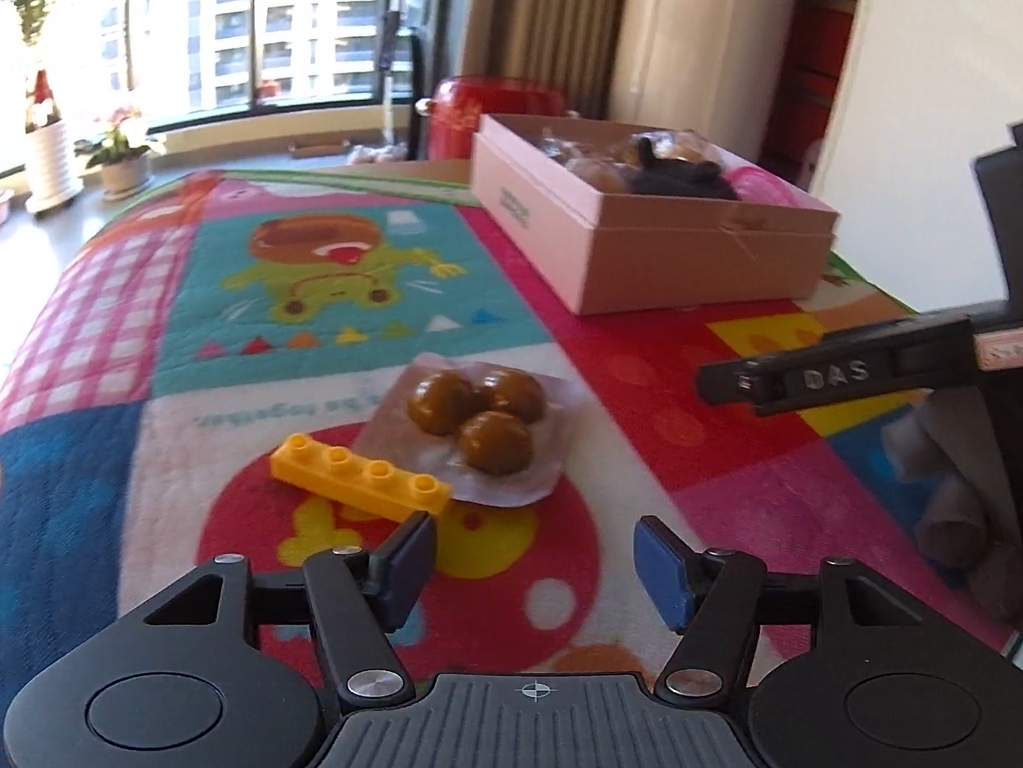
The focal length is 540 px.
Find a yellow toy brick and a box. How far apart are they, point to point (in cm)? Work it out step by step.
Yellow toy brick: pixel (359, 475), depth ≈ 17.2 cm
Box: pixel (648, 259), depth ≈ 28.3 cm
Offset across the image ≈ 15.5 cm
Depth offset = 28.3 − 17.2 = 11.1 cm
Distance = √(offset across the image² + depth offset²) = √(15.5² + 11.1²) = 19.1 cm
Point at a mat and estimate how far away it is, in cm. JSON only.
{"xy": [170, 294], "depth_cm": 25.8}
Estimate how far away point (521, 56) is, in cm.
100.6
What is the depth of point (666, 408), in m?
0.24
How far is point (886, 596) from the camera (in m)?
0.08
